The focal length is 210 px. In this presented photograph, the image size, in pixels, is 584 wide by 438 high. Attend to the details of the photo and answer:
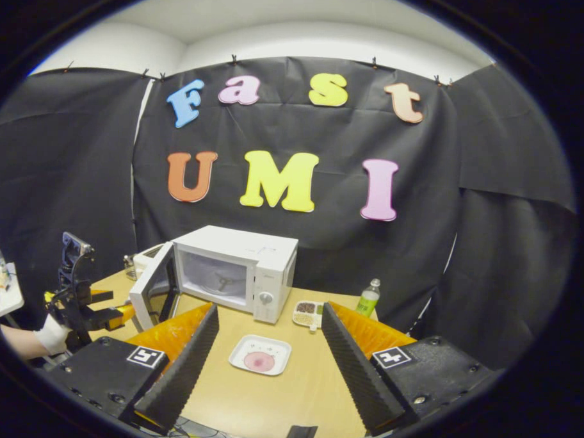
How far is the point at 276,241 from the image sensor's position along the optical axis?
80.9cm

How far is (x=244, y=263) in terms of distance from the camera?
0.595m

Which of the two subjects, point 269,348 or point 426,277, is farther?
point 426,277

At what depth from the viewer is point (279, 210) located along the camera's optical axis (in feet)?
3.229

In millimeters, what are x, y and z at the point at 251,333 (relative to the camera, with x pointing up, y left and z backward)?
(-411, 117, -544)

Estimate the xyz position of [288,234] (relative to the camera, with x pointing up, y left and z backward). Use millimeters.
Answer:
(-83, 16, -995)

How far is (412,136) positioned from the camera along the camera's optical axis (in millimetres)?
810

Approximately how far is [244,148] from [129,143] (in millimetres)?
742

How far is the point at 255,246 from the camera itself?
709mm

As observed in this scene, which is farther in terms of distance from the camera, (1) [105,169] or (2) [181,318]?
(1) [105,169]

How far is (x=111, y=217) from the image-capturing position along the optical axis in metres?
0.809

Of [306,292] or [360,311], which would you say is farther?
[306,292]

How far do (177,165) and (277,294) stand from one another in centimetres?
94.6

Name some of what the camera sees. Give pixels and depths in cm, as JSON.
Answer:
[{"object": "plate", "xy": [260, 355], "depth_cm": 44.4}]

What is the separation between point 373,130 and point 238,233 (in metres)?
0.845

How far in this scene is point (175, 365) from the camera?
5.5 cm

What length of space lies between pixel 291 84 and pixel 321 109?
24.4cm

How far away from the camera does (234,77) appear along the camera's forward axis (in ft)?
2.777
